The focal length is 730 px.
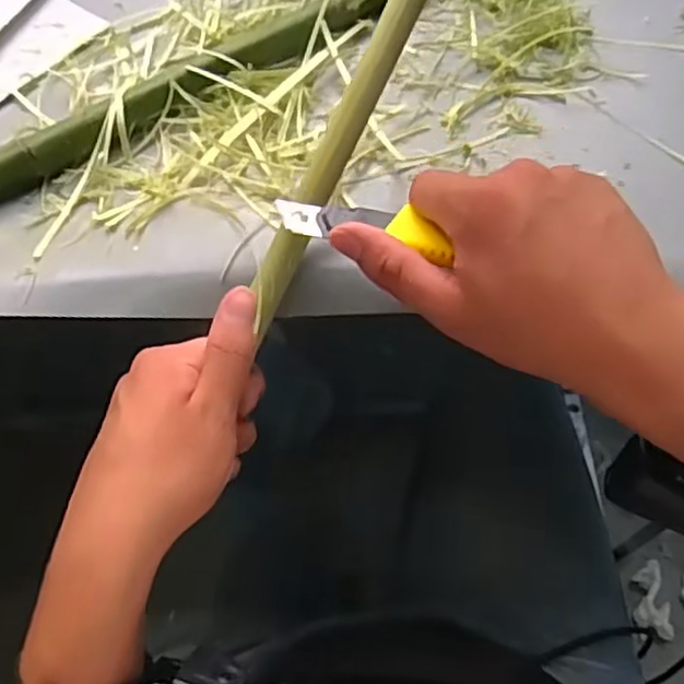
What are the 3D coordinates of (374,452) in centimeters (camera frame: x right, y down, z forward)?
(5.4, 18.9, 122.6)

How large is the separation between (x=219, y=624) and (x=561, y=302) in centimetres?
38.7

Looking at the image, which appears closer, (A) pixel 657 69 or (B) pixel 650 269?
(B) pixel 650 269

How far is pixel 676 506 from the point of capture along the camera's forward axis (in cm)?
32.1

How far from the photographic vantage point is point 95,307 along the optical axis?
371mm

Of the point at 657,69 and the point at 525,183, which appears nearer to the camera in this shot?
the point at 525,183

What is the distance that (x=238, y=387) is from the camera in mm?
346

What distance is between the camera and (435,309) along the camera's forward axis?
32.2 centimetres

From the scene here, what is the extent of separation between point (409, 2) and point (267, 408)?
0.537 m

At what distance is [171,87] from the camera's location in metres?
0.430

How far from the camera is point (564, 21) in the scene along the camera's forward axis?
47.2 cm

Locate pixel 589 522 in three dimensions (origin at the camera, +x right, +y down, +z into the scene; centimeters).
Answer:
(20.5, 15.1, 60.1)

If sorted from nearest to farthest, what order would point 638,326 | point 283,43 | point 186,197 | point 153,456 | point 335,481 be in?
1. point 638,326
2. point 153,456
3. point 186,197
4. point 283,43
5. point 335,481

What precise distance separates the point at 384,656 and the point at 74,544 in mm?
223

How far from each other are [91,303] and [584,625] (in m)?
0.424

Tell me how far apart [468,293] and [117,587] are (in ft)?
0.623

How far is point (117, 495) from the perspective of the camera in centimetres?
30.5

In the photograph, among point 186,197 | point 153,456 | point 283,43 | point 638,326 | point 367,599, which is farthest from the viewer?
point 367,599

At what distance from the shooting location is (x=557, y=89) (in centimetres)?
45.8

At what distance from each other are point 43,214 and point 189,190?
0.263ft

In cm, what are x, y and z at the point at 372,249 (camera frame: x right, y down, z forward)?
(1.3, -4.1, 32.9)

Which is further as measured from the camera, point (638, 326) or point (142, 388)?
point (142, 388)

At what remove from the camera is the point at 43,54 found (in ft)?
1.564
